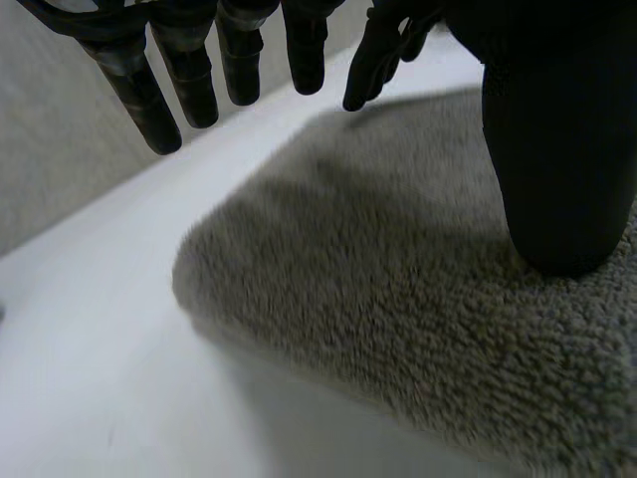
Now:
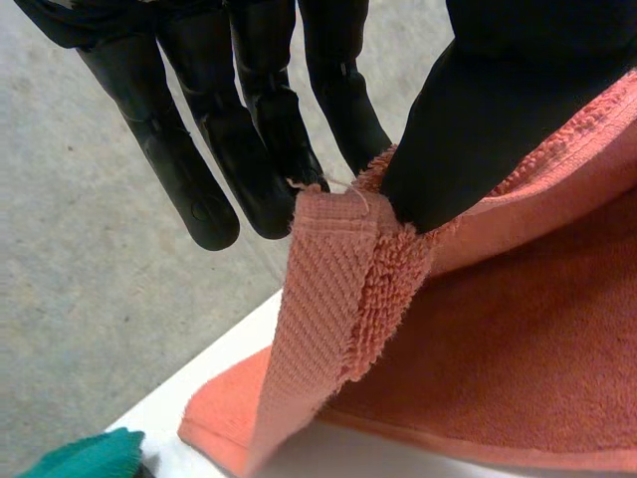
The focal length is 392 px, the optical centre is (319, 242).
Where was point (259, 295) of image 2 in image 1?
[120, 174]
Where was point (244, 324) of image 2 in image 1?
[102, 200]
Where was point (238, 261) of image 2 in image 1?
[98, 140]
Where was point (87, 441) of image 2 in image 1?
out of view
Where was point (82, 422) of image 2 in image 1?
out of view
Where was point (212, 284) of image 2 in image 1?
[69, 160]
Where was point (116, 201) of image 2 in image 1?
out of view
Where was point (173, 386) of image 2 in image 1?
[26, 250]
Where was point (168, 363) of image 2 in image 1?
[25, 230]
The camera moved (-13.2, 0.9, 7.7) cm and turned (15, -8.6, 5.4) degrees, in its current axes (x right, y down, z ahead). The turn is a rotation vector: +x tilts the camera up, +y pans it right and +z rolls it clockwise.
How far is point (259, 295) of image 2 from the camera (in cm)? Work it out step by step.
Match in image 1: (120, 174)
Lens distortion: small
With the camera's turn undone = (120, 174) rotated by (-15, 8.6, -5.4) degrees = (190, 294)
Shift in x = 190 - 259 = -69 px
Pixels from centre = 190 - 319 = -129 px
Depth = (focal length × move right - pixels from centre × move ahead) / shift = (392 × (-13.2) - (-129) × 7.7) / (-69) = (-5174.4 - (-993.3)) / (-69) = -4181.1 / (-69) = 60.6 cm
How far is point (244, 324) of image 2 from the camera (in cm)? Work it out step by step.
Match in image 1: (102, 200)
Lens distortion: small
With the camera's turn undone = (102, 200) rotated by (-15, 8.6, -5.4) degrees = (173, 320)
Shift in x = 173 - 244 = -71 px
Pixels from centre = 173 - 319 = -146 px
Depth = (focal length × move right - pixels from centre × move ahead) / shift = (392 × (-13.2) - (-146) × 7.7) / (-71) = (-5174.4 - (-1124.2)) / (-71) = -4050.2 / (-71) = 57.0 cm
